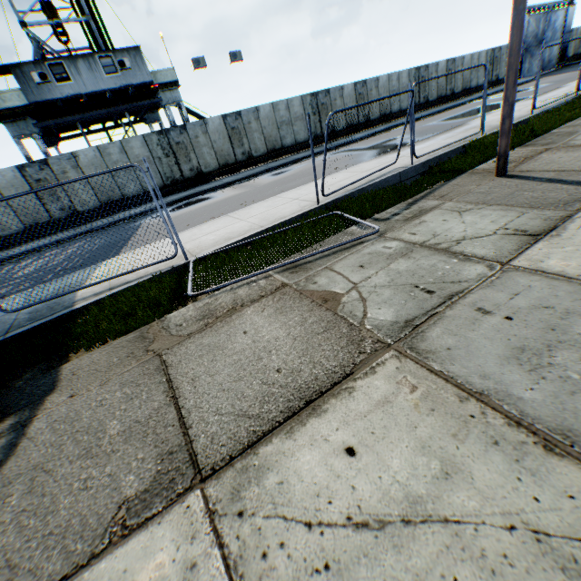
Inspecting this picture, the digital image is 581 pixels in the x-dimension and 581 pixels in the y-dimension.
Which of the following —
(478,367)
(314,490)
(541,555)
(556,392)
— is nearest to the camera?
(541,555)

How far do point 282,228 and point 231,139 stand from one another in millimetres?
14803

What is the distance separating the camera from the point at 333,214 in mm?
6652

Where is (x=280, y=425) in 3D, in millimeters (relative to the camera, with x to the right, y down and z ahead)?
(-87, 1118, 2408)

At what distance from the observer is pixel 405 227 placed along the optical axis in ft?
17.2

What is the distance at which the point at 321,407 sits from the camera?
2461 mm

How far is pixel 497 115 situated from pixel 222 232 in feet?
48.1

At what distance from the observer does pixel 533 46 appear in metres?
31.6

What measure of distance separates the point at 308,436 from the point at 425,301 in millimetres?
2023

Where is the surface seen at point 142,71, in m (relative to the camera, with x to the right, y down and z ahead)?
(-9.31, -13.75, 18.22)

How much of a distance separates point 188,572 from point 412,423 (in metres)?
1.71

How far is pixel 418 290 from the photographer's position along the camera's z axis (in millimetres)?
3545

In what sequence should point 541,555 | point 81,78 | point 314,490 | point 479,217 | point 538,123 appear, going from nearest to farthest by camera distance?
1. point 541,555
2. point 314,490
3. point 479,217
4. point 538,123
5. point 81,78

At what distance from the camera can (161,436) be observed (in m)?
2.60

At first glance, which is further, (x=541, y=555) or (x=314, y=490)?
(x=314, y=490)

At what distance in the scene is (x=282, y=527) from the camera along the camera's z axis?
5.89 ft

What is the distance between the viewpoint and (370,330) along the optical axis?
3123 mm

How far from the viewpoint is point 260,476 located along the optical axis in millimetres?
2092

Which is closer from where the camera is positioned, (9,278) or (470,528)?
(470,528)

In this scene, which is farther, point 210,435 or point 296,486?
point 210,435

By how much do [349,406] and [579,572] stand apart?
4.60ft

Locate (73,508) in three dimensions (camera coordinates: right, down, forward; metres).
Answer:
(-1.65, 1.67, 2.22)

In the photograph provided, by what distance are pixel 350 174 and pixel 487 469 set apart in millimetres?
9988
